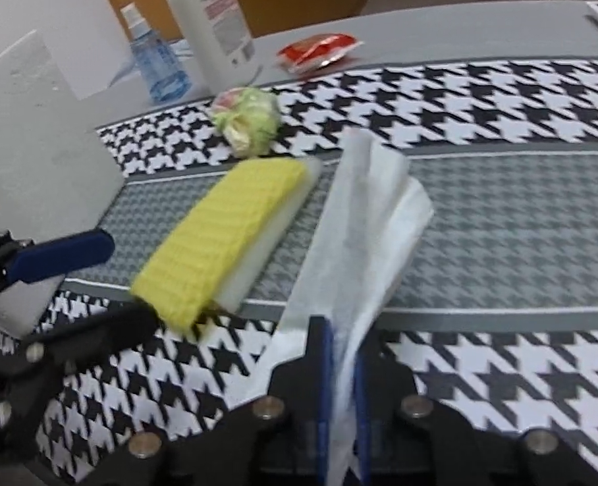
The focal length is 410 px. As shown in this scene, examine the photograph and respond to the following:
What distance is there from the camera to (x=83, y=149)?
29.2cm

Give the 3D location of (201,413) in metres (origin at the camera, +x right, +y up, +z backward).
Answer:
(-0.045, -0.077, -0.169)

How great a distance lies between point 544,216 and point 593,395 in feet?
0.307

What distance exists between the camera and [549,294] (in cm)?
14.7

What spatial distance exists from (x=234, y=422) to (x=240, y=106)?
0.259 metres

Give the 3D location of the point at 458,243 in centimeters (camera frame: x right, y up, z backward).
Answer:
(7.6, -0.1, -18.2)

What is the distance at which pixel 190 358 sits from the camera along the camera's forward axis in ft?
0.631

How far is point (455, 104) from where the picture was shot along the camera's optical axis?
255mm

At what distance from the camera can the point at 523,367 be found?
133 millimetres

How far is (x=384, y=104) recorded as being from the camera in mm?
283

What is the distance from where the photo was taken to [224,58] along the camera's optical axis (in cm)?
35.8

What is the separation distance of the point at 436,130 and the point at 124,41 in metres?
1.749

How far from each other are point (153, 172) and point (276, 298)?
201 millimetres

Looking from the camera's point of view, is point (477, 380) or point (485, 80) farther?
point (485, 80)

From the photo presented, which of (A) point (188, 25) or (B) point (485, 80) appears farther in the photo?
(A) point (188, 25)

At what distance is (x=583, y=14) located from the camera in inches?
11.81

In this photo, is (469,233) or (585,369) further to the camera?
(469,233)
